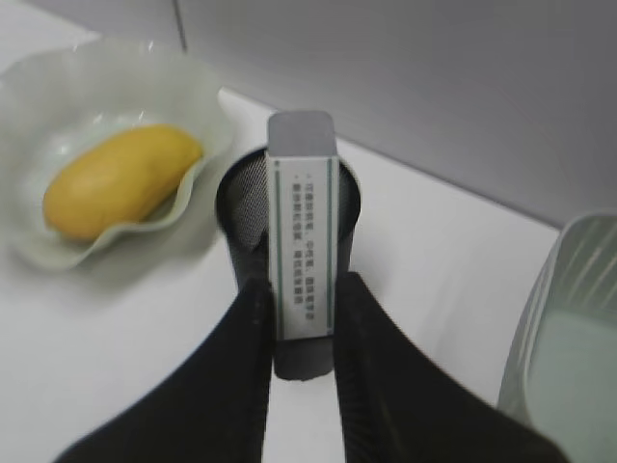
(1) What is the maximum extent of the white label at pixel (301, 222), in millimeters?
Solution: 41mm
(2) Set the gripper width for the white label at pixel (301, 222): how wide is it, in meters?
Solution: 0.015m
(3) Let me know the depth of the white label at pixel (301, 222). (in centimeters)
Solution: 10.5cm
